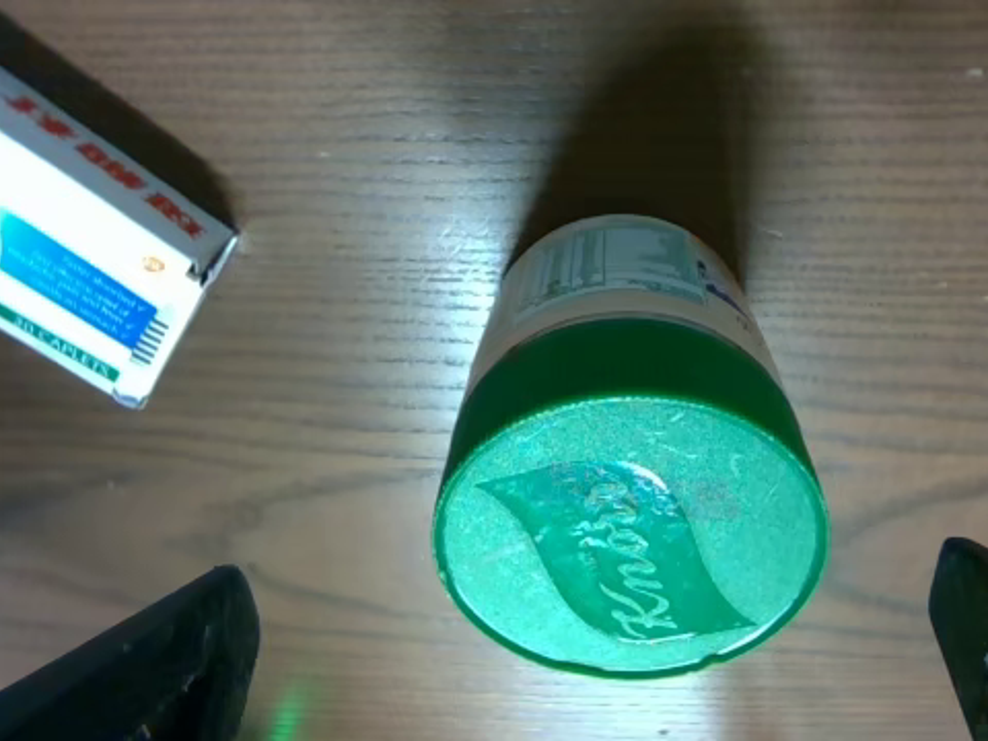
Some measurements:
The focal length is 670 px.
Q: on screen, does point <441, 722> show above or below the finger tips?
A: below
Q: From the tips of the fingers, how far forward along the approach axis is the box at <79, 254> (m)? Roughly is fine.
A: 0.07
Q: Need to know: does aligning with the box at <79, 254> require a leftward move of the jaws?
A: yes
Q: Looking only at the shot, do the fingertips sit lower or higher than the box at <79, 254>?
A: lower
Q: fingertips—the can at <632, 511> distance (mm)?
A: 18
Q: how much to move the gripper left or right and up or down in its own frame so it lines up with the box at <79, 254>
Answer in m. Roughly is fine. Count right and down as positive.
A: [-0.11, -0.03]
